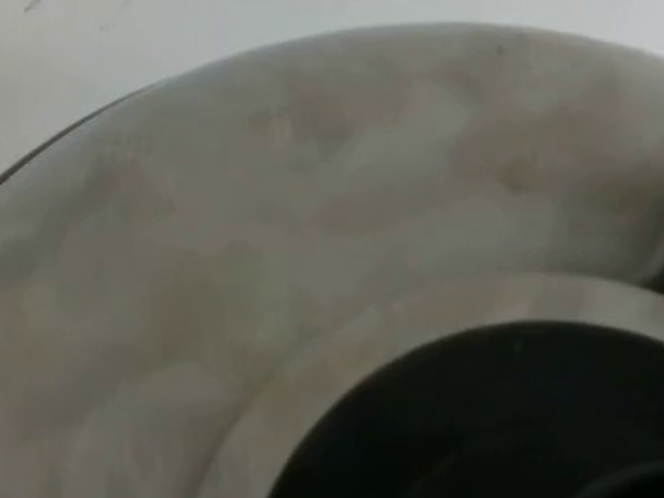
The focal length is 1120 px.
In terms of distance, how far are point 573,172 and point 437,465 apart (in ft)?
0.18

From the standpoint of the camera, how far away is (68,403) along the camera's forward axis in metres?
0.15

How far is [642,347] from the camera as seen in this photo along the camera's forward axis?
17.6 centimetres

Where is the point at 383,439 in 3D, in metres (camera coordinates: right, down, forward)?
(0.007, 0.027, 0.161)

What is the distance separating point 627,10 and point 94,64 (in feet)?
1.08

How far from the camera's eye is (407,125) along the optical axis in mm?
187

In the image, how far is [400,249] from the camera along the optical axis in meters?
0.18

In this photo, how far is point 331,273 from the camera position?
0.17m

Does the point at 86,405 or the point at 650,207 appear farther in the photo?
the point at 650,207

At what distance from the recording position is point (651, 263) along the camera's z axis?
18.3 cm

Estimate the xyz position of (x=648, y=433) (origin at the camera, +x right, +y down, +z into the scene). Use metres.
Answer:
(0.047, 0.028, 0.173)

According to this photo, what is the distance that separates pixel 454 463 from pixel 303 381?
2.5cm

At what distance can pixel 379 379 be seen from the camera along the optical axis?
0.543 feet

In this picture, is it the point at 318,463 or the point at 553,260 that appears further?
the point at 553,260

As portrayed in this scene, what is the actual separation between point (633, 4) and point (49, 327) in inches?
21.30

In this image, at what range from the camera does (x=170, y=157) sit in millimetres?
177

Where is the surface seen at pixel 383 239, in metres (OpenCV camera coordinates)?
(0.008, -0.001, 0.177)

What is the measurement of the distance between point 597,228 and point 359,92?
4.4 centimetres

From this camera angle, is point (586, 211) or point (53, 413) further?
point (586, 211)

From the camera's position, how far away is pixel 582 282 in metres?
0.18
